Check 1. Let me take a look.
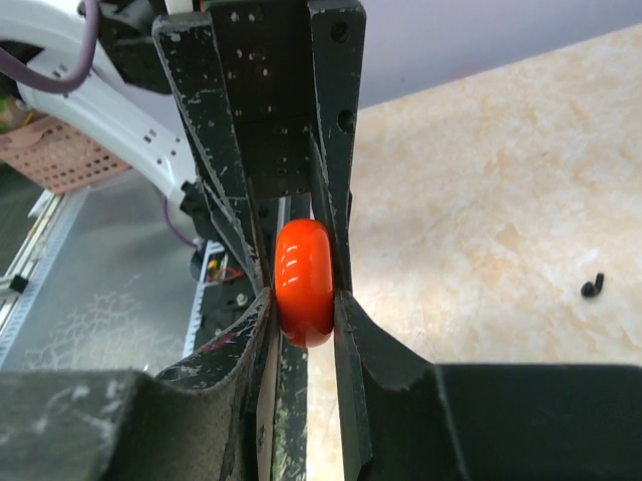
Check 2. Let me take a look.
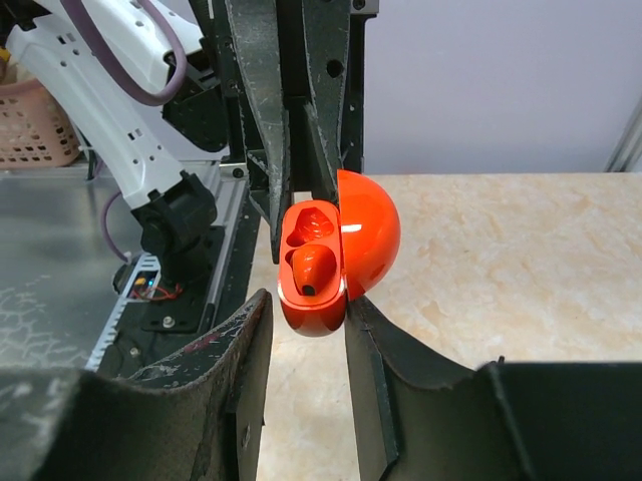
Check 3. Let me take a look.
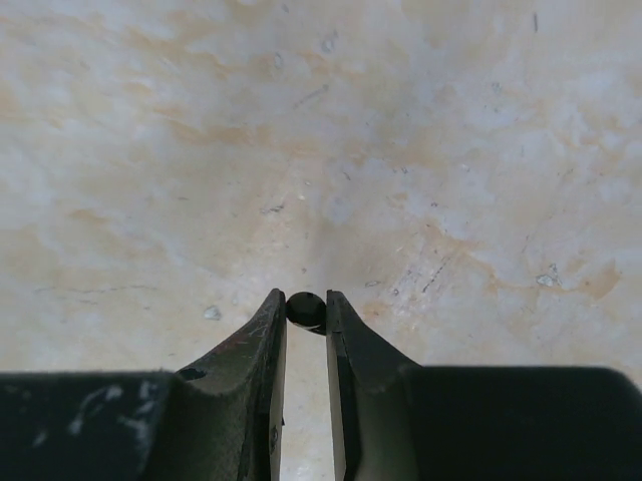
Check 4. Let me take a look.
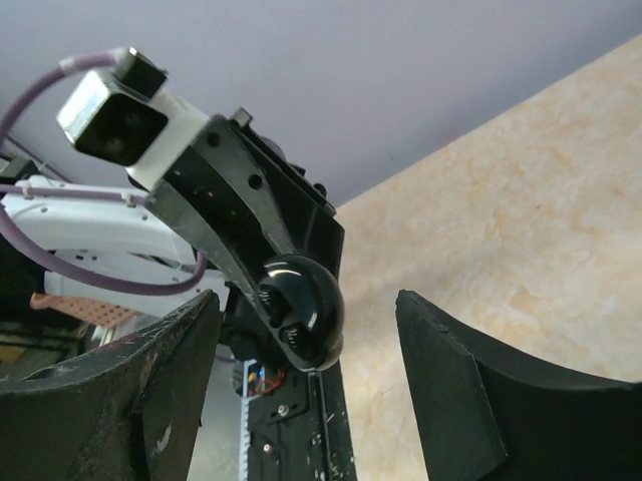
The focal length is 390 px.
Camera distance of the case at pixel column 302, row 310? 15.4 centimetres
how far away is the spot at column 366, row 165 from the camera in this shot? 75.0 centimetres
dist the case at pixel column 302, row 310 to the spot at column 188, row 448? 6.2 centimetres
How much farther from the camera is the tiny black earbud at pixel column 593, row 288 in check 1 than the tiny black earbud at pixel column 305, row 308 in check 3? 22.6 centimetres
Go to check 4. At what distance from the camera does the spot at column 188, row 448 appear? 10.9 centimetres
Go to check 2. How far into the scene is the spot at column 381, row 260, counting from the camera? 12.0 centimetres
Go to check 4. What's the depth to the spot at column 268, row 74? 61.5 centimetres
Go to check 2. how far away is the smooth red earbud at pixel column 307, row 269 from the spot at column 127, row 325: 44.6 centimetres
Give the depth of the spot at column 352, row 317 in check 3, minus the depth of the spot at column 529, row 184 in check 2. -59.9 centimetres
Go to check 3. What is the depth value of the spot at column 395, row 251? 19.5 centimetres
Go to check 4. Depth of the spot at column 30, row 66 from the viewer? 56.9 centimetres
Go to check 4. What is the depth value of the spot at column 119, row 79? 20.3 centimetres
